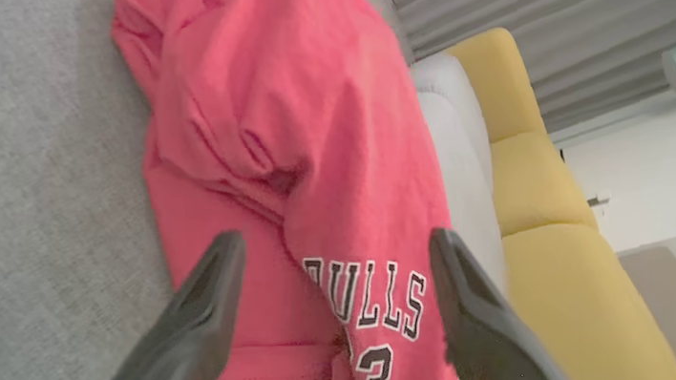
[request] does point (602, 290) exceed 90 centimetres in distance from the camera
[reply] yes
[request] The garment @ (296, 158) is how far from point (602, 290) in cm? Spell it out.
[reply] one hundred thirty-two centimetres
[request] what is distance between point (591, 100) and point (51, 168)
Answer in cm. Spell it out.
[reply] three hundred eighty-two centimetres
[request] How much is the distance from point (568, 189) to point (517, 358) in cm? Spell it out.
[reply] one hundred ninety-nine centimetres
